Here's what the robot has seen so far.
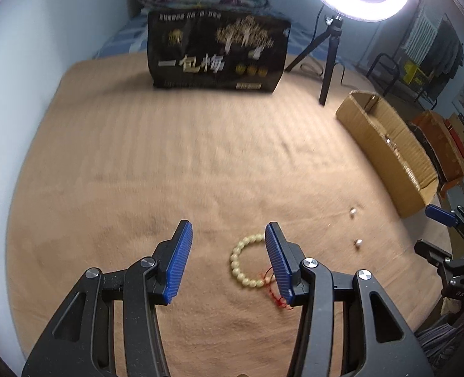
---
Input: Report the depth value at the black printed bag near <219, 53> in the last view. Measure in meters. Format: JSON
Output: {"result_m": 0.255}
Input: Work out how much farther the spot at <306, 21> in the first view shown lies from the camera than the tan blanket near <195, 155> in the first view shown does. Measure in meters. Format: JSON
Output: {"result_m": 0.834}
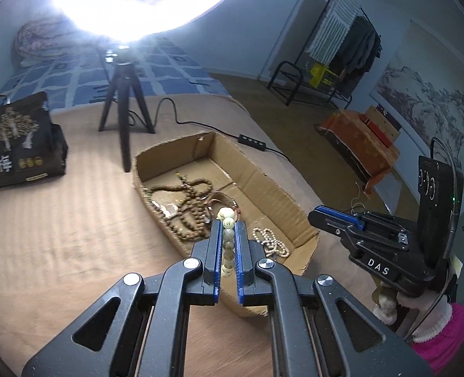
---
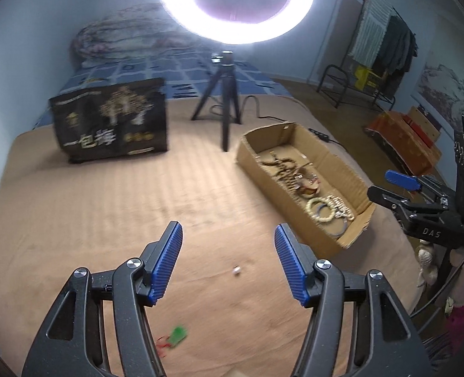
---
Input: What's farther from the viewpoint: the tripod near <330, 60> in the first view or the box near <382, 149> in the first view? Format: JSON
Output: {"result": "tripod"}
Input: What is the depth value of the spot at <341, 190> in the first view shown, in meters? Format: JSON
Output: {"result_m": 0.248}
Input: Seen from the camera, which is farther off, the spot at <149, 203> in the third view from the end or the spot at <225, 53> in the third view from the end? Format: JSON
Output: {"result": "spot at <225, 53> in the third view from the end"}
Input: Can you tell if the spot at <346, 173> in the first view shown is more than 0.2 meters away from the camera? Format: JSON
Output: {"result": true}
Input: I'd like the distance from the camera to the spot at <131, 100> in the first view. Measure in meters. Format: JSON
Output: {"result_m": 0.266}
